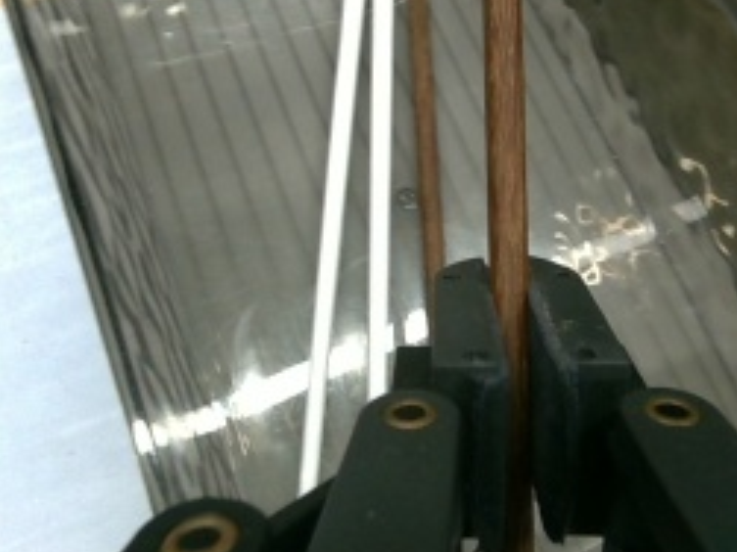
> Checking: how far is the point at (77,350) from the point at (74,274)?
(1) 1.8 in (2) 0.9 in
2
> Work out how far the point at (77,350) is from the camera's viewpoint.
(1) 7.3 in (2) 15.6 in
1
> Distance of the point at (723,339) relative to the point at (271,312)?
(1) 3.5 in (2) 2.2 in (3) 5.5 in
3
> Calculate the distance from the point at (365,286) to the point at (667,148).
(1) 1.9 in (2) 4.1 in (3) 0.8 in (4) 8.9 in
2
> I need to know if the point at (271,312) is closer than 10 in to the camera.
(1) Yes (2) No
1
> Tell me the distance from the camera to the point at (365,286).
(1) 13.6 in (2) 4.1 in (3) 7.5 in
3
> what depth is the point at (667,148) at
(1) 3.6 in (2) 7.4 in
2
